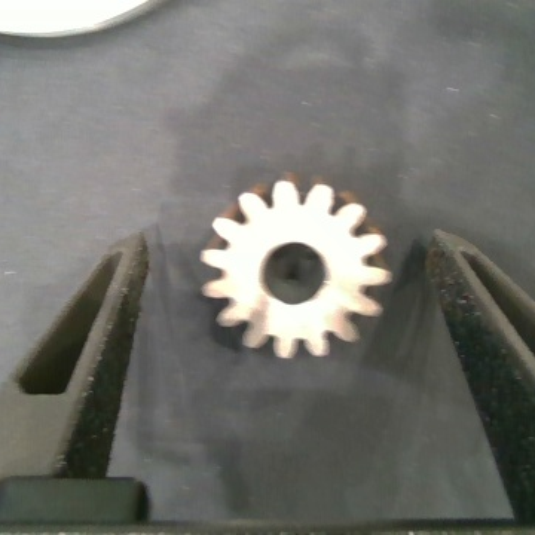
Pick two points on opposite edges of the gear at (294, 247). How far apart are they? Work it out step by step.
Actual size ~ 3.7 cm
Edge pixels: (291, 181), (299, 338)
Apparent size = sqrt((299 - 291)**2 + (338 - 181)**2) = 157 px
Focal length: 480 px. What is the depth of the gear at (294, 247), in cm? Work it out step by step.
Distance from the camera = focal length * actual size / apparent size = 480 * 3.7 / 157 = 11.3 cm
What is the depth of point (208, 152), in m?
0.13
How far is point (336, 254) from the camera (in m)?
0.11
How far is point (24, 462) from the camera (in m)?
0.07
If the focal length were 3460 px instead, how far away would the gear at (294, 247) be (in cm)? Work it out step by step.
Distance from the camera = focal length * actual size / apparent size = 3460 * 3.7 / 157 = 81.5 cm
